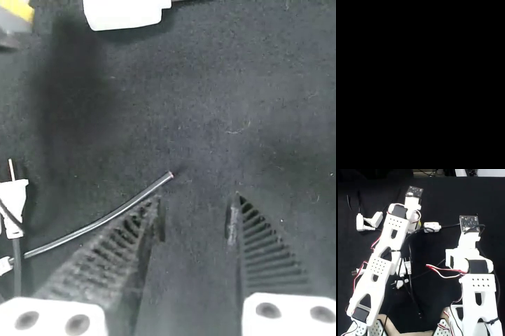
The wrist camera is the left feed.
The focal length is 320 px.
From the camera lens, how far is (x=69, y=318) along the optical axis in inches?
2.95

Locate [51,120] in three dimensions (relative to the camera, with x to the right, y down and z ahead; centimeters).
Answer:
(-7.9, -3.2, 21.9)

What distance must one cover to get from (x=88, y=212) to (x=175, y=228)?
0.193 feet

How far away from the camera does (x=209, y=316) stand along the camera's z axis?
203 millimetres

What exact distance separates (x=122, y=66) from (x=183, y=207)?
0.335 feet

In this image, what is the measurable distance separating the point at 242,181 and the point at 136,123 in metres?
0.080

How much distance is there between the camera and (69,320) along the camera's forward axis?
7.5 centimetres

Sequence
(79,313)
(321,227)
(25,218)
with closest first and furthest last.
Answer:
(79,313), (321,227), (25,218)

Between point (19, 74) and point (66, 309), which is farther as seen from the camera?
point (19, 74)

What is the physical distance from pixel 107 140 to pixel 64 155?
3.1cm

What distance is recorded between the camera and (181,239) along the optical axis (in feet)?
0.679

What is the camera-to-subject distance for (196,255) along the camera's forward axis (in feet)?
0.674

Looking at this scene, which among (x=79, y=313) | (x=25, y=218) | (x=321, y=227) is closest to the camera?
(x=79, y=313)

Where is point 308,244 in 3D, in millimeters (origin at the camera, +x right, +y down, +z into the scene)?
(88, 48, 198)

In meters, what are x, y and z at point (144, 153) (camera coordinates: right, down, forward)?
(-0.016, -0.010, 0.212)

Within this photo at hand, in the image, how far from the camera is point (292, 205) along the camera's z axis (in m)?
0.200

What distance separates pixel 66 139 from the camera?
218 mm

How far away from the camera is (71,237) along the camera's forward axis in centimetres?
21.4

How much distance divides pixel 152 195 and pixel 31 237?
86 millimetres

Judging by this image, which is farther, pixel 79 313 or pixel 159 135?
pixel 159 135

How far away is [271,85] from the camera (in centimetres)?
20.4

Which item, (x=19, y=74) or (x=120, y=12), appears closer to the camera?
(x=120, y=12)
